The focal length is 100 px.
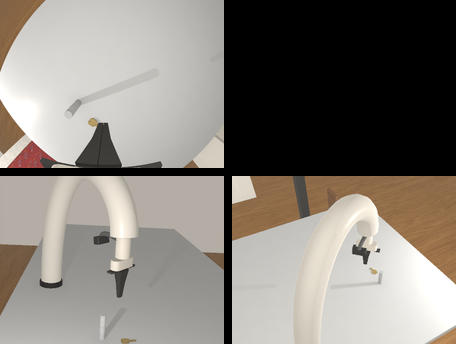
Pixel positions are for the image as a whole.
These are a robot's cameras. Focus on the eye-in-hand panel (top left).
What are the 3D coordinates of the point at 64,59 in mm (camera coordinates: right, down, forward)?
(-120, -62, 236)

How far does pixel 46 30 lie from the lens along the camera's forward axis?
0.724 ft

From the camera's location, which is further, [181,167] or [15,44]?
[181,167]

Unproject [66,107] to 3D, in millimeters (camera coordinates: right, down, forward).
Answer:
(-123, 63, 256)

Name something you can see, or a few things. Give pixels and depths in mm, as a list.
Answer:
- cylinder [73, 109]: 195 mm
- key [93, 122]: 261 mm

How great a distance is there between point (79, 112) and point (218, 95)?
1.791ft

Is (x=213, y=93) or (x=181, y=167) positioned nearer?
(x=213, y=93)

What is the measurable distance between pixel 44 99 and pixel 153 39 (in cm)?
34.0

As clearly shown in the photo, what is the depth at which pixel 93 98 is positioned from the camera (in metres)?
0.255

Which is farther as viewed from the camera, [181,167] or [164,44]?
[181,167]

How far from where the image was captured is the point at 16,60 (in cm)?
22.8

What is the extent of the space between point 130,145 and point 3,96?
0.517m

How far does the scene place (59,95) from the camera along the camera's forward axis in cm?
25.1

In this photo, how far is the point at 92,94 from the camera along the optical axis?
0.253 meters

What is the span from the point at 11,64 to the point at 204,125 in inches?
30.63

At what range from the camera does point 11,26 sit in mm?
991

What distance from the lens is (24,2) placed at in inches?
36.67

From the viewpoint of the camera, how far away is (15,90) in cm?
24.4
